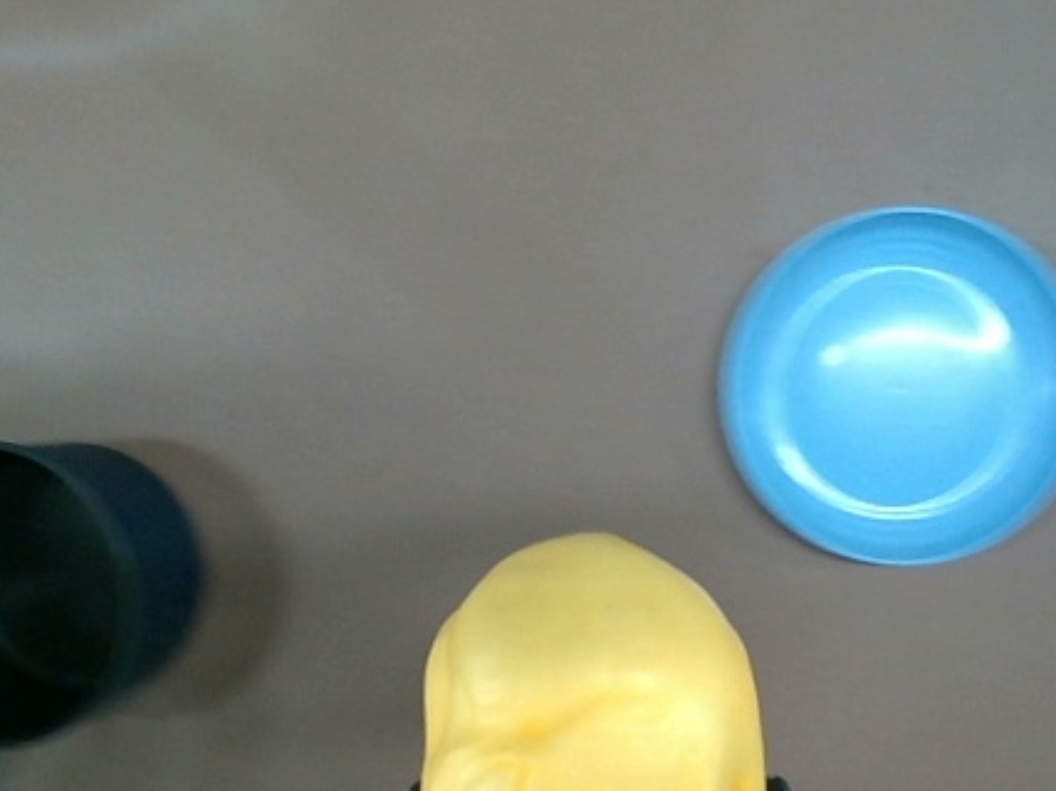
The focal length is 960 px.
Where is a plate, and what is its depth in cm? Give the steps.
Location: (908, 372)
Endpoints: (907, 208), (907, 562)
Span in pixels = 562 − 208 = 354 px
True span ≈ 19.9 cm
Depth = focal length × true span ÷ span in pixels = 960 × 19.9 ÷ 354 = 54.0 cm
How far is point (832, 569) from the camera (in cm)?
56.4
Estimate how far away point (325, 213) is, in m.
0.569
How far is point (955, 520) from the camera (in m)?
0.546
